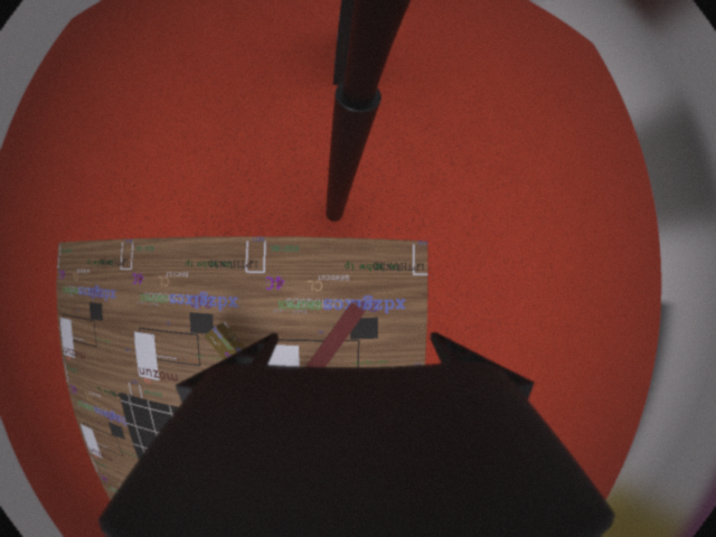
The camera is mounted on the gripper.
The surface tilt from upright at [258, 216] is 90°.
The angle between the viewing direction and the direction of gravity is 8°.
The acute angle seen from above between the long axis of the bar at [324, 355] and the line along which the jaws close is 54°.
